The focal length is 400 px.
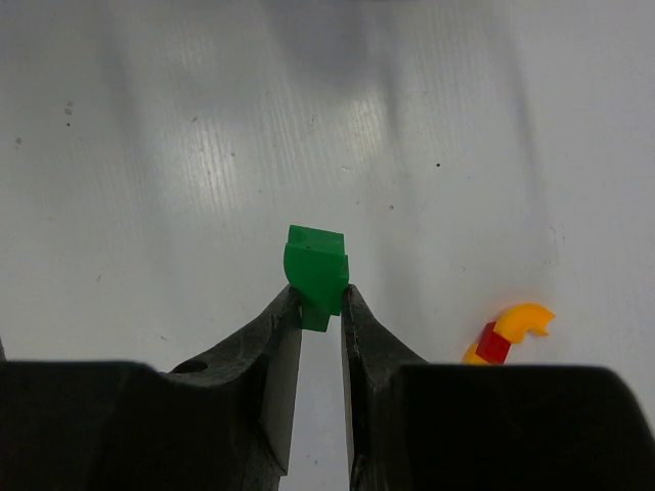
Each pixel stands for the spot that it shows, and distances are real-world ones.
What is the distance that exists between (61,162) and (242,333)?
0.803 feet

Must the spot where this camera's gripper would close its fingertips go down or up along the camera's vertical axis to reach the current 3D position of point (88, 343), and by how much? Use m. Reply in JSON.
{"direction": "down", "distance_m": 0.050}

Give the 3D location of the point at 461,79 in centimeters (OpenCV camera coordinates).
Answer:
(8.2, -10.7, 26.2)

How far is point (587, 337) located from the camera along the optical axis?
27.4 cm

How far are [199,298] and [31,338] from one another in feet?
0.394

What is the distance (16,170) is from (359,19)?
248 millimetres

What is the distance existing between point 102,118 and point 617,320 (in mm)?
373

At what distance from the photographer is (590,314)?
0.895 feet

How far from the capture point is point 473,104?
26.3 cm

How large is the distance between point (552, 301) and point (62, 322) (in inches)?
13.16

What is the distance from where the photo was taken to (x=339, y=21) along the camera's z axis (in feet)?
0.850

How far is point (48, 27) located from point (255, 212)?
7.07 inches

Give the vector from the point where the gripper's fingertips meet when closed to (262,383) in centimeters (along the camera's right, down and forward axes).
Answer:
(-0.6, 0.3, -8.8)

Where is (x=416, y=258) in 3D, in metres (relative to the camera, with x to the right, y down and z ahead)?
(0.054, 0.010, 0.270)

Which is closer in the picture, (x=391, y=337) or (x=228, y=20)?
(x=391, y=337)

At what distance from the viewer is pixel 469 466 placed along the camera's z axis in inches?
1.16

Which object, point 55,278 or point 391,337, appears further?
point 55,278

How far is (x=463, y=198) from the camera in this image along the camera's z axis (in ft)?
0.876

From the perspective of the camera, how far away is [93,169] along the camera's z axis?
265 millimetres

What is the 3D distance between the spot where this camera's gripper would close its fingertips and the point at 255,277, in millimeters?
130

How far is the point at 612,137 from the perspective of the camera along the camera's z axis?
10.41 inches

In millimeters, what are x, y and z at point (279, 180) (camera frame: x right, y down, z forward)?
(-37, -41, 266)

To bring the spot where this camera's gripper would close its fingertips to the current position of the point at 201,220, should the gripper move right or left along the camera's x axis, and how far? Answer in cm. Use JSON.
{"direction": "left", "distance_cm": 8.4}

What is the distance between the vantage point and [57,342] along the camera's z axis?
0.273 m
